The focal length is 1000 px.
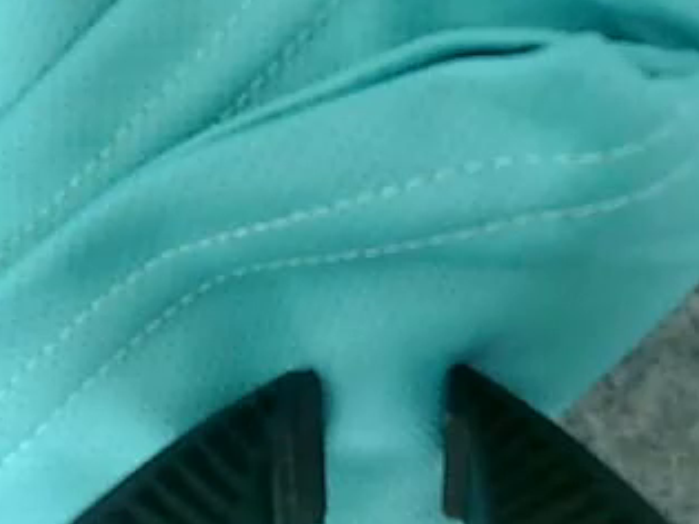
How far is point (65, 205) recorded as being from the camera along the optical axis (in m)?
0.12

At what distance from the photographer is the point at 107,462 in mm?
134

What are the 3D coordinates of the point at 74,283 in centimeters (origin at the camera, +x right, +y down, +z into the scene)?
(-3.4, 0.3, 12.4)

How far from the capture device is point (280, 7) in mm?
113

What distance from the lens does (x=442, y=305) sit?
123mm

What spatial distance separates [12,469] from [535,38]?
0.286 ft

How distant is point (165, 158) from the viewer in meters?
0.12

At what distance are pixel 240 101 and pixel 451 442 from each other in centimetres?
4.8

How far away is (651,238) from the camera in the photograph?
117 millimetres

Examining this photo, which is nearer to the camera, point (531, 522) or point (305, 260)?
point (531, 522)

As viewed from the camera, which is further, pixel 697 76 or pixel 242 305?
pixel 242 305

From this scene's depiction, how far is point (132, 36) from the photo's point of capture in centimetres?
11.5

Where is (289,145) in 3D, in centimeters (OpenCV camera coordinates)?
(-0.7, -1.3, 11.5)

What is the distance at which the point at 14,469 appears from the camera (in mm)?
135

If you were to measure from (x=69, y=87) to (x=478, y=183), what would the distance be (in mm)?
49

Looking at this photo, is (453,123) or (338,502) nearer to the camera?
(453,123)

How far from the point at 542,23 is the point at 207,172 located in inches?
1.66

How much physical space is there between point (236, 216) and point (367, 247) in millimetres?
16

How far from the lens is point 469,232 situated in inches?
4.65

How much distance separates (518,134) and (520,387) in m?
0.04

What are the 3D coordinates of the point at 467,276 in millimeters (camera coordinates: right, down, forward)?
(14, 2, 122)
